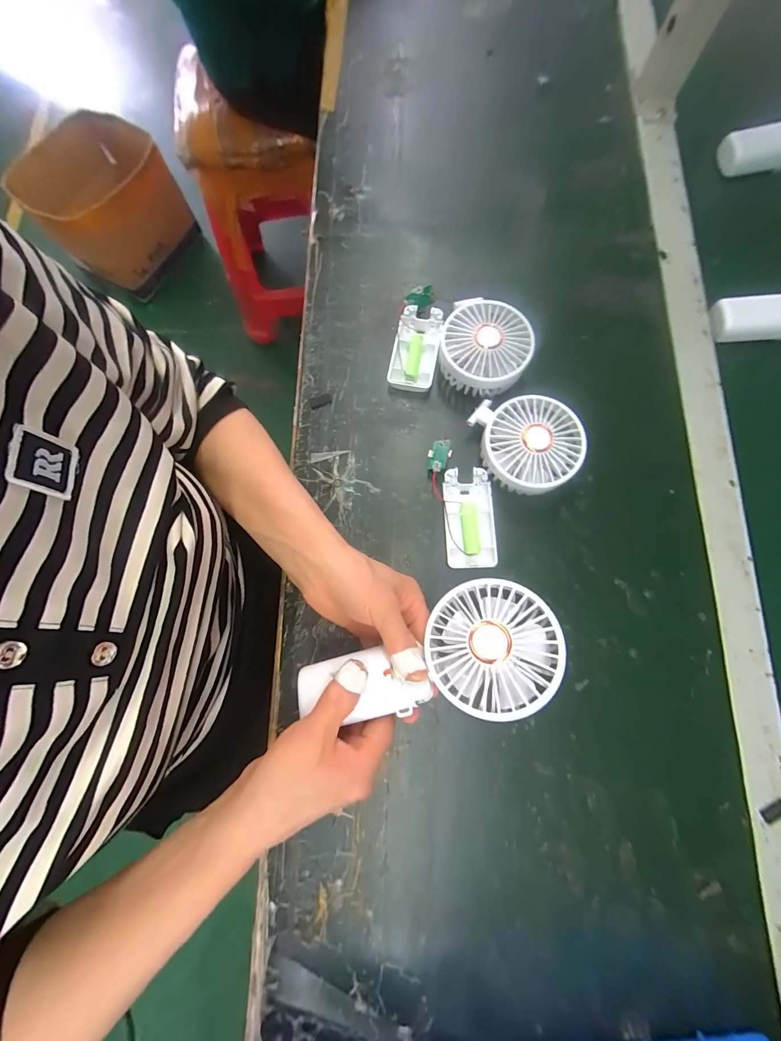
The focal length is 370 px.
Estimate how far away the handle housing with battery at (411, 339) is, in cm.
38.2
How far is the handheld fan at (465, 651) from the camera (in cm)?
25.5
